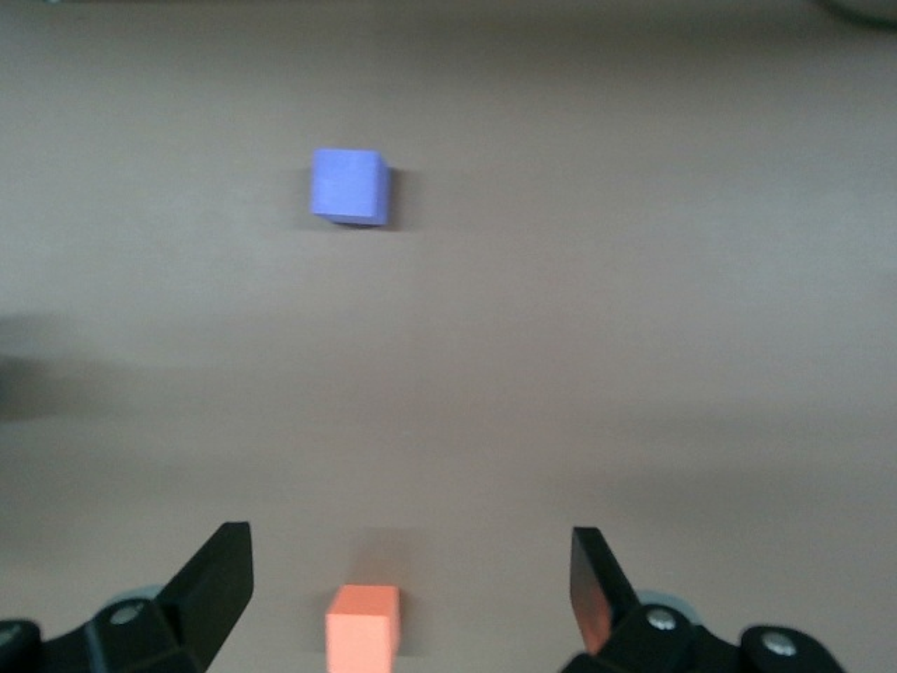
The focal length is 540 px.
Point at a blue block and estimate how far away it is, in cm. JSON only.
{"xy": [351, 178], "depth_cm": 50.0}
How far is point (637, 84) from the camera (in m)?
0.537
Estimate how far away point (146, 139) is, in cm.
56.8
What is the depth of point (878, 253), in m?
0.538
